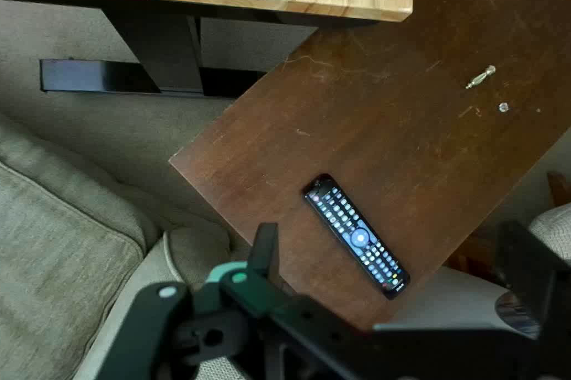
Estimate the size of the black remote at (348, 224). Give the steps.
Actual span ≈ 21.6 cm
Edge pixels: (313, 180), (401, 290)
Apparent span = √((401 − 313)² + (290 − 180)²) = 141 px
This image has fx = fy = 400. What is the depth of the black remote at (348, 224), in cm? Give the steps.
Depth = focal length × actual span / apparent span = 400 × 21.6 / 141 = 61.3 cm
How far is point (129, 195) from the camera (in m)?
0.949
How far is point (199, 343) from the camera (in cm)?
11.3
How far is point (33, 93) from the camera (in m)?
1.033
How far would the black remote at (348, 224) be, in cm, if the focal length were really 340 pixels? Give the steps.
Depth = focal length × actual span / apparent span = 340 × 21.6 / 141 = 52.1 cm
